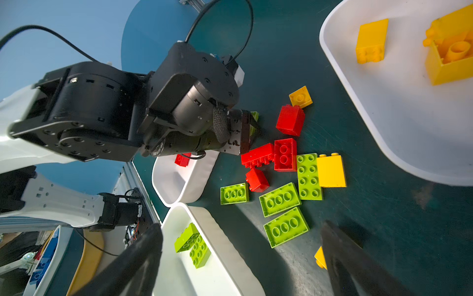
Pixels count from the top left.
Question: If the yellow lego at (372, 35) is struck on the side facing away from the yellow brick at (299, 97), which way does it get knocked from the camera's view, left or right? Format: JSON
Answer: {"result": "left"}

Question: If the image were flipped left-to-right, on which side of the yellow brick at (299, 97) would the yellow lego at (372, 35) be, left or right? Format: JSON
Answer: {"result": "left"}

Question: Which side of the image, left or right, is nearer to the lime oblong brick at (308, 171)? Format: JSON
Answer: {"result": "right"}

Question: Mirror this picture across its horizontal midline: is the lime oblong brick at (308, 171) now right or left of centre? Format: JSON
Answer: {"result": "right"}

